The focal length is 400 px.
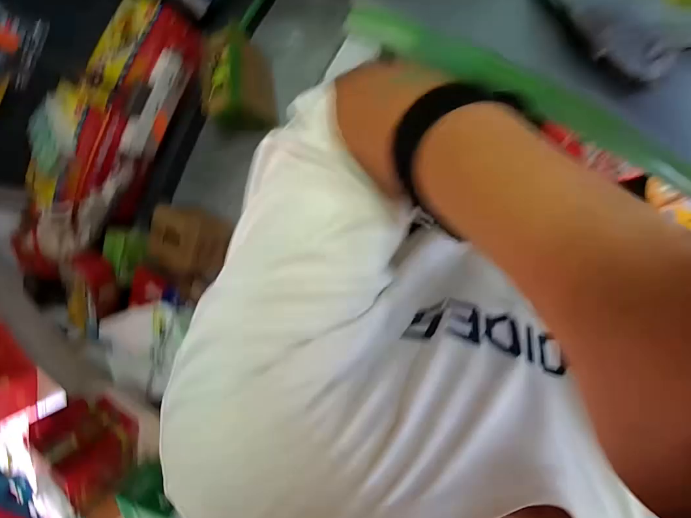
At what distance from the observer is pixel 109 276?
1333mm

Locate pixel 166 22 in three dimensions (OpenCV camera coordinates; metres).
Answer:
(-0.670, -0.757, 1.109)

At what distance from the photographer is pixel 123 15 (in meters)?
1.062

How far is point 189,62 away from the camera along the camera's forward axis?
4.335 ft

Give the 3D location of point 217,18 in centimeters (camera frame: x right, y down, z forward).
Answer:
(-55.4, -89.4, 130.8)

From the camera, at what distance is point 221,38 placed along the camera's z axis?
3.828 ft

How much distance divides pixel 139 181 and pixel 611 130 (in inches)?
59.12

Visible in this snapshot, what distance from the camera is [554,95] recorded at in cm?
33.3

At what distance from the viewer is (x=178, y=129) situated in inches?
56.55

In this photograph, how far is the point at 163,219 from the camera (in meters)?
1.339

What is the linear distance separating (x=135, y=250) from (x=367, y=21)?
139.3 cm

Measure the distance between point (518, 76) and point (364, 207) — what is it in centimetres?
25.1

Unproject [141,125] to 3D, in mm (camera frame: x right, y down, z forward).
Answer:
(-755, -431, 1244)

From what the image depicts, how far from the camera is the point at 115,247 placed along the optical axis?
1384 mm

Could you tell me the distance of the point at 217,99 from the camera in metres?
1.263
